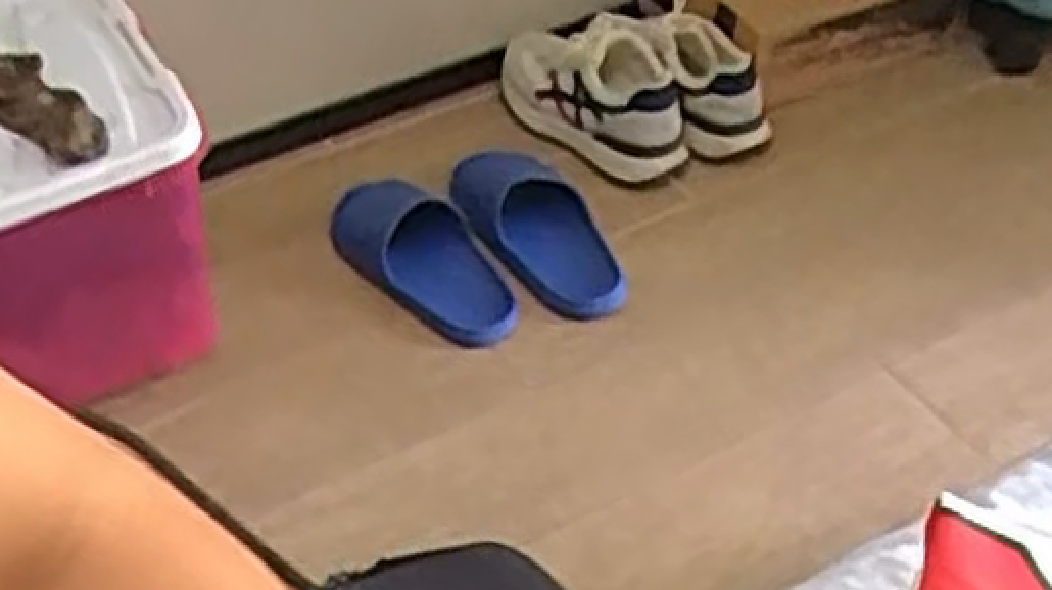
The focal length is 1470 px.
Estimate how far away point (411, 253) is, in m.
1.467
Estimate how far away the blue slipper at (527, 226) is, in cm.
154.9
